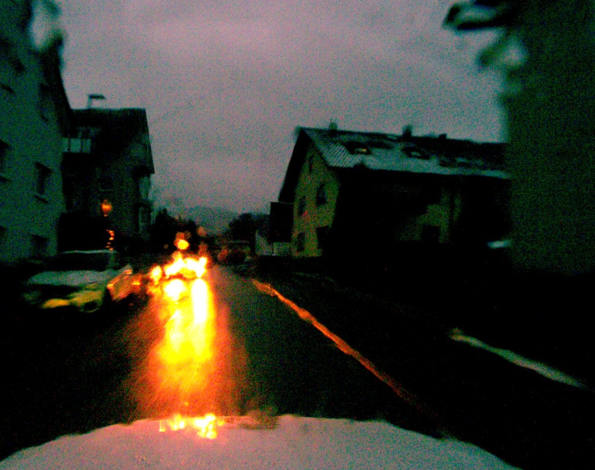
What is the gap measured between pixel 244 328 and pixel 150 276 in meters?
8.53

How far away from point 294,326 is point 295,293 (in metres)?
6.97

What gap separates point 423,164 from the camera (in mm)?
30774

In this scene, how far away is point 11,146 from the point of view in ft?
43.1

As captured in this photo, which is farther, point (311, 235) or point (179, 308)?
point (311, 235)

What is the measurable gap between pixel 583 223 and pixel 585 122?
148 centimetres

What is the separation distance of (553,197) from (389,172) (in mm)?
21917

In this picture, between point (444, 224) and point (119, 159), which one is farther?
point (119, 159)

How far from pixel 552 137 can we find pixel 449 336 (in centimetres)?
365

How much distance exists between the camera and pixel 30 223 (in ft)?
47.5

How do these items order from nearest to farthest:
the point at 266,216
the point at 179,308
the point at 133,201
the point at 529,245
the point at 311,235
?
the point at 529,245
the point at 179,308
the point at 311,235
the point at 133,201
the point at 266,216

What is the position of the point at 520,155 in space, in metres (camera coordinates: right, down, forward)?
(4.03, -1.43, 8.87)

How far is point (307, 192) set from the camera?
1334 inches

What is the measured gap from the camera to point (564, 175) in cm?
768

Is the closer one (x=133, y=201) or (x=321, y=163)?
(x=321, y=163)

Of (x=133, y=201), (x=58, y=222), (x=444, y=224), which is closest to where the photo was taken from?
(x=58, y=222)

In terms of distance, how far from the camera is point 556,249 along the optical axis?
7836 millimetres

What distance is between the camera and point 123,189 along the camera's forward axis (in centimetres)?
3432

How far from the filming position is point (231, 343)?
24.4ft

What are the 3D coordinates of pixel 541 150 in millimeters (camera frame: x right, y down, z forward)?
(4097, -1408, 8257)

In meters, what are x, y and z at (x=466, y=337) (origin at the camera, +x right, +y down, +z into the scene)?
(2.74, 1.68, 7.77)

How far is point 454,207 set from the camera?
3068 centimetres

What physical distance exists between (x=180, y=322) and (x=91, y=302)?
1.94m
